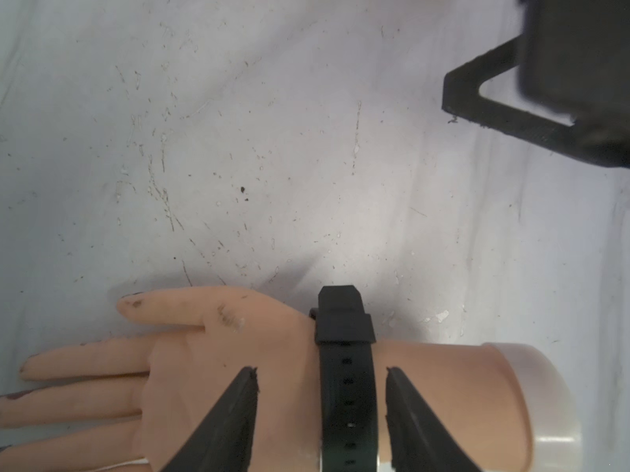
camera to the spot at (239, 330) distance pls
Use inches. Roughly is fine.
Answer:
Depth: 5 in.
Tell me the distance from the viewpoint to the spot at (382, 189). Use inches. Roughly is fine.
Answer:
The depth is 7 in.
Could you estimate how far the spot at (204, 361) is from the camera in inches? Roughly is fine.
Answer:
That's 5 in.
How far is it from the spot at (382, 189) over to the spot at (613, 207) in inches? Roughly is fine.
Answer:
About 8 in apart.
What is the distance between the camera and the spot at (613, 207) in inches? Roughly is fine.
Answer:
It's about 8 in away.
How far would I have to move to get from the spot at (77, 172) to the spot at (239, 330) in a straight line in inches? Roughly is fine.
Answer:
That's roughly 5 in.
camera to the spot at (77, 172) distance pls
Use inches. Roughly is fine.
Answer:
It's 6 in away.
